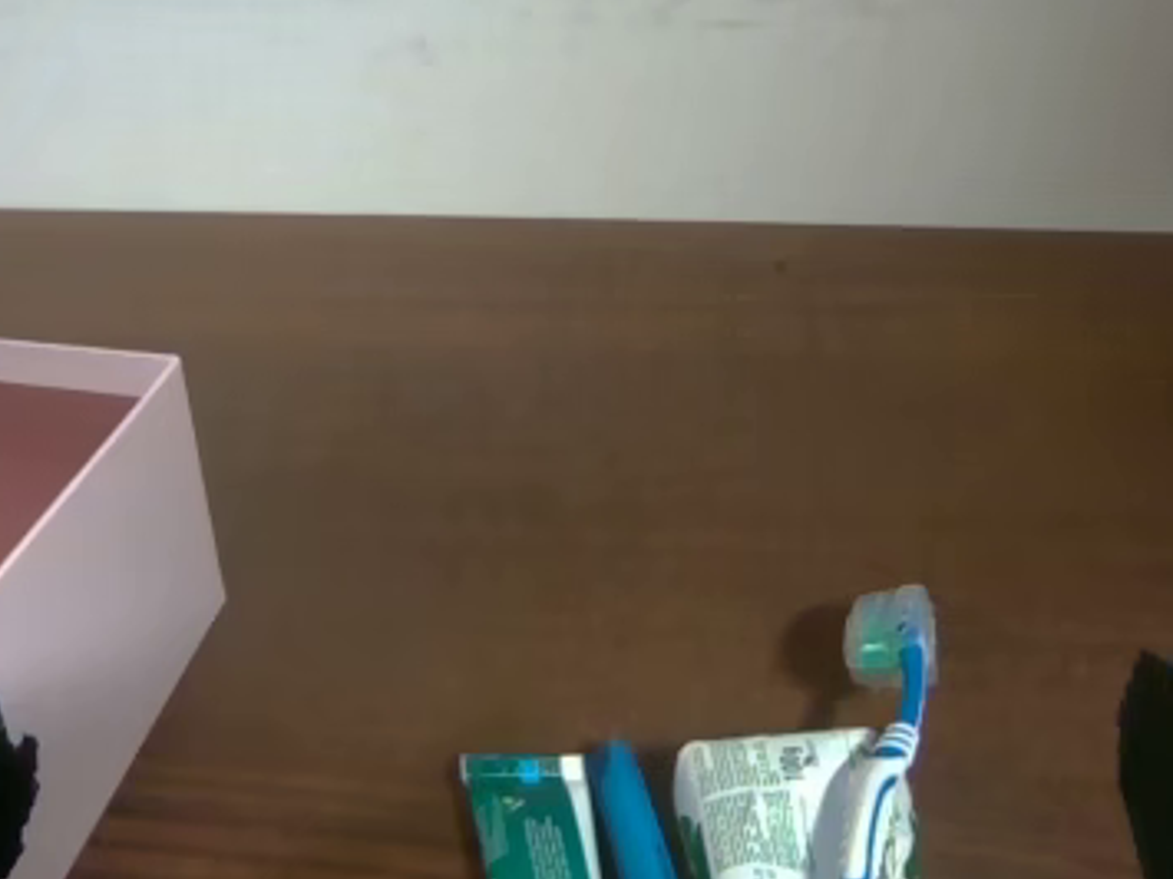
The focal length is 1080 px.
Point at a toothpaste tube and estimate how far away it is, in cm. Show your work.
Location: (527, 791)
Opposite edges: (482, 854), (593, 837)
Span in pixels = √((593 - 482)² + (854 - 837)²) = 112 px
Actual span ≈ 2.7 cm
Distance = focal length × actual span / span in pixels = 1080 × 2.7 / 112 = 26.0 cm
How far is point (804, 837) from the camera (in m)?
0.24
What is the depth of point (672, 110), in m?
0.60
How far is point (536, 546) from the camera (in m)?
0.38
